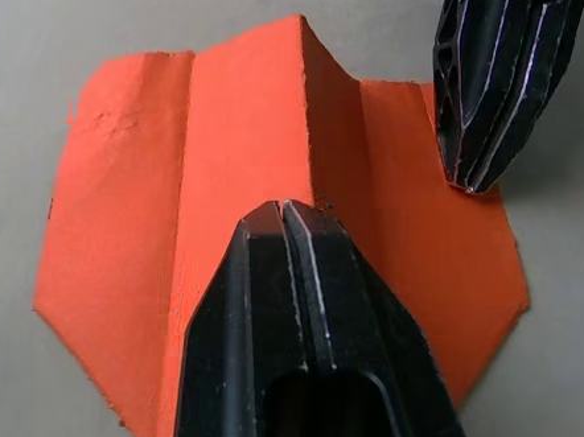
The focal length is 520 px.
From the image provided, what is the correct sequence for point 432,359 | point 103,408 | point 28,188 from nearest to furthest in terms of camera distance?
point 432,359 → point 103,408 → point 28,188

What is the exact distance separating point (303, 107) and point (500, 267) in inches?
2.67

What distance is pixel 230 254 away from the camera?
0.073 m

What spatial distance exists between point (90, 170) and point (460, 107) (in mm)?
99

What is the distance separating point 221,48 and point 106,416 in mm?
94

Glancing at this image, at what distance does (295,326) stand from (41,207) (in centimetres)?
9.6

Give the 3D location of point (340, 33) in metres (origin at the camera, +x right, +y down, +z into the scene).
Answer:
(0.016, -0.063, 0.176)

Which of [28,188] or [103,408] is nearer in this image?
[103,408]

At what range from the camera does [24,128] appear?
0.467ft

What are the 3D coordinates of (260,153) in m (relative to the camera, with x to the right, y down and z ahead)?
(-0.007, -0.015, 0.119)

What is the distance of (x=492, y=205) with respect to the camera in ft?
0.492

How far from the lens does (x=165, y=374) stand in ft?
0.366

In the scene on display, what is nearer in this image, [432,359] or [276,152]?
[432,359]

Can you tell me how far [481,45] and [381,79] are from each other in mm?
39

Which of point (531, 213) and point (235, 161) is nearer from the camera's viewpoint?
point (235, 161)

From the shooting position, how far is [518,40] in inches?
5.20

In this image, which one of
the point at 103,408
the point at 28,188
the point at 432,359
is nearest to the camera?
the point at 432,359

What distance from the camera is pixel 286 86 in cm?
12.2

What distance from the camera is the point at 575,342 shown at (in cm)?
13.6

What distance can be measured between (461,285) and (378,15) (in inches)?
3.94

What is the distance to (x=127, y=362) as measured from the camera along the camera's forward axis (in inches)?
4.48

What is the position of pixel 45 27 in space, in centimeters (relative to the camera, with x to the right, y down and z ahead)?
(-8.2, -6.4, 16.2)

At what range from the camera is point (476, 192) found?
14.6 centimetres
